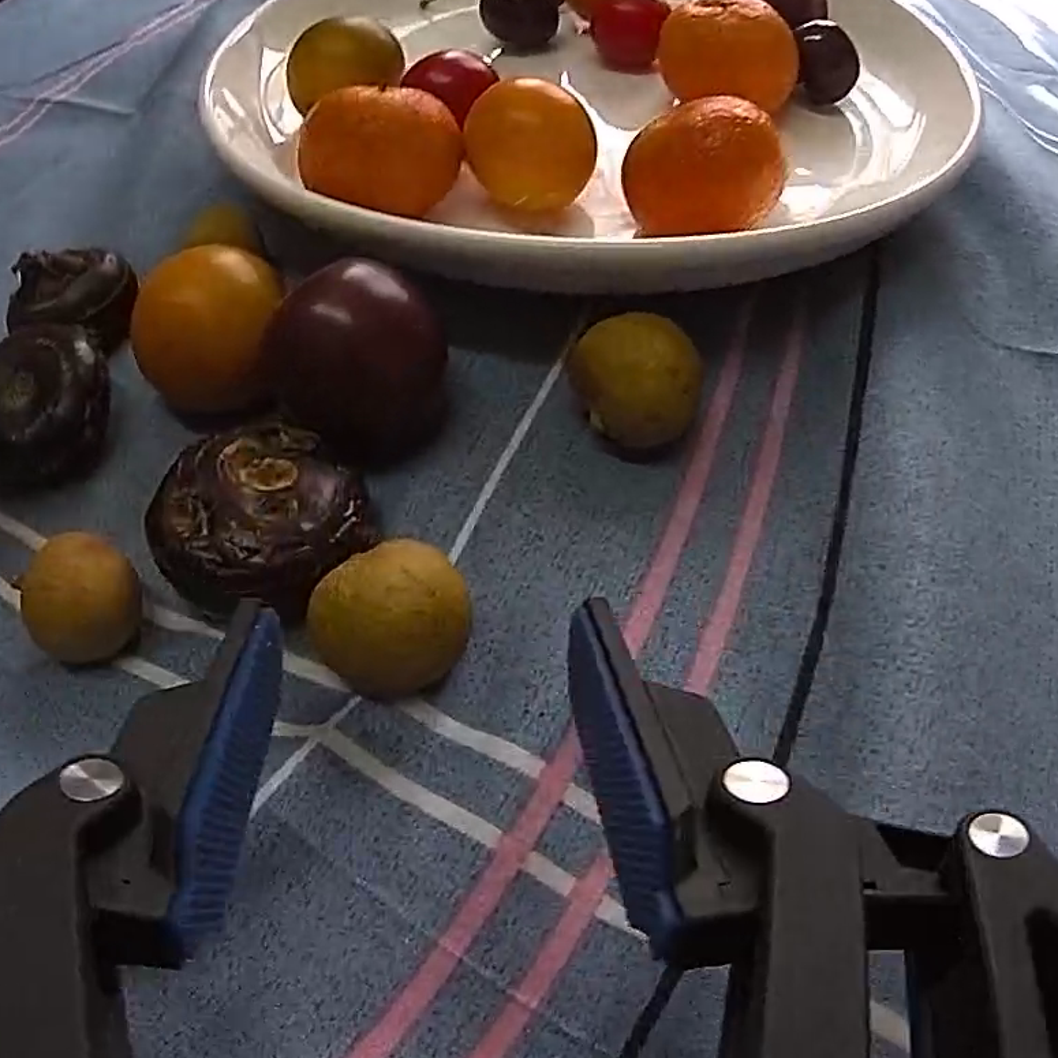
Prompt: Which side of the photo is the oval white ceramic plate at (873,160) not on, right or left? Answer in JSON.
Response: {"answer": "left"}

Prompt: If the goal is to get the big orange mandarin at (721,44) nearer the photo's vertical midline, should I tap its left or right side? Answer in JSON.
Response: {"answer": "right"}

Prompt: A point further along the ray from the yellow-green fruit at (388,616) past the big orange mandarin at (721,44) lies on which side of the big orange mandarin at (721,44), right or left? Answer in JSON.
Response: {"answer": "right"}

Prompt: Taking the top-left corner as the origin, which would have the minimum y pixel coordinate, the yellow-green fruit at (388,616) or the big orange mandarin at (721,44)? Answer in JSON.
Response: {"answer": "the big orange mandarin"}

